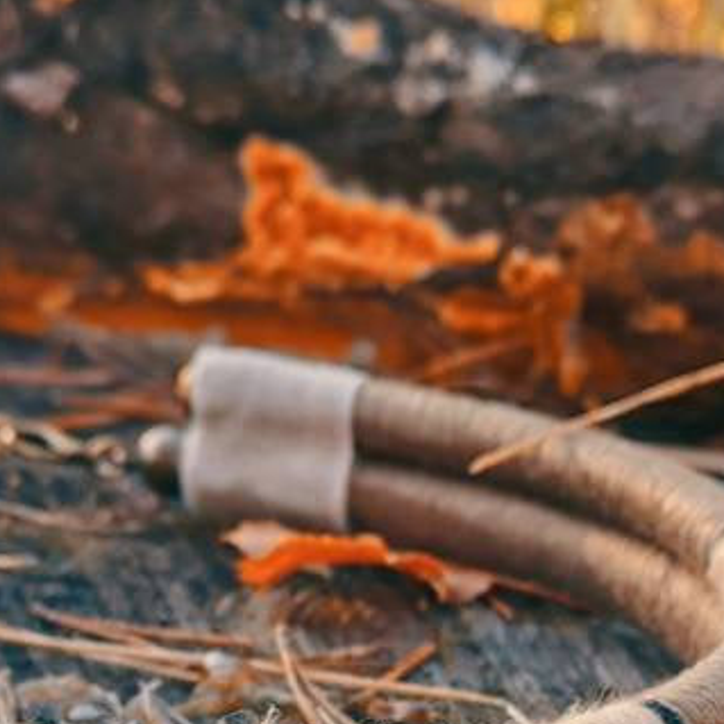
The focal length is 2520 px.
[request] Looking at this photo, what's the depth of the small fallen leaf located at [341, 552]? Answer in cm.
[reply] ~32.3 cm
